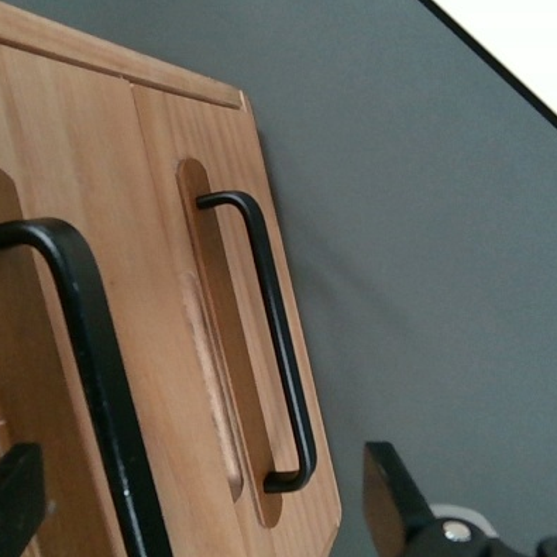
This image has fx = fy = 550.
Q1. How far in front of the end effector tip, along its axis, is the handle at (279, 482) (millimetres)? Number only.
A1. 134

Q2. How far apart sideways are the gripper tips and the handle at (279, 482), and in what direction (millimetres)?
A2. right 35

